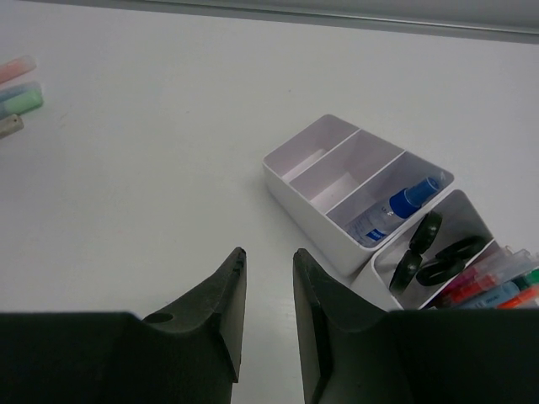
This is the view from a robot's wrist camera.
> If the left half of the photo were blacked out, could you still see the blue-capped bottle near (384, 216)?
yes
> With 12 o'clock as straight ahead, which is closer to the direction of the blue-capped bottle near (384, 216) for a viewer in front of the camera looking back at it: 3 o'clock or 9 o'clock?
9 o'clock
